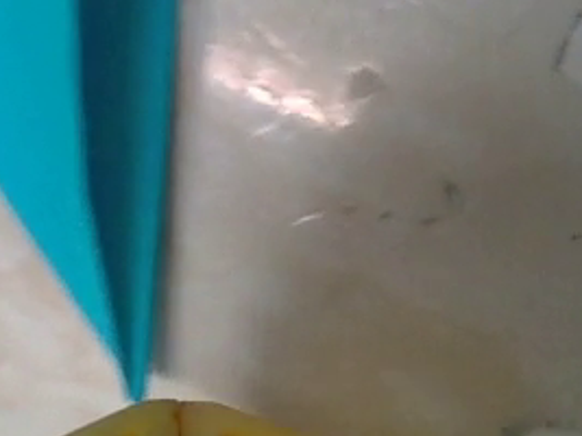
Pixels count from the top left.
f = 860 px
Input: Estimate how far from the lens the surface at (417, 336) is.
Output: Its depth is about 8.9cm.
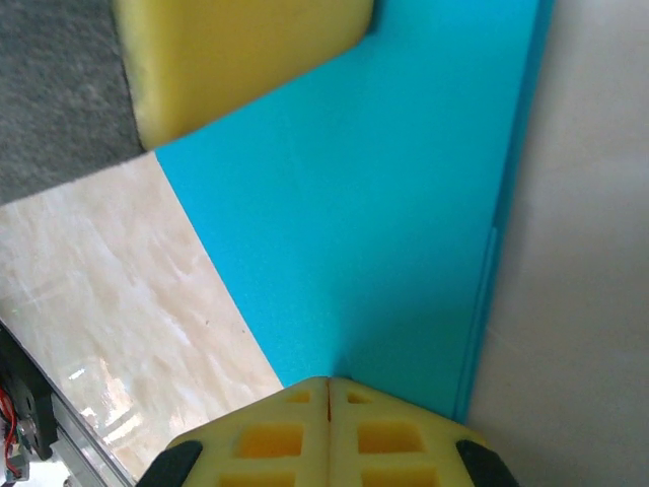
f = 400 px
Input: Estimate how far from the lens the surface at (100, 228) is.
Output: Its depth is about 15.0cm.
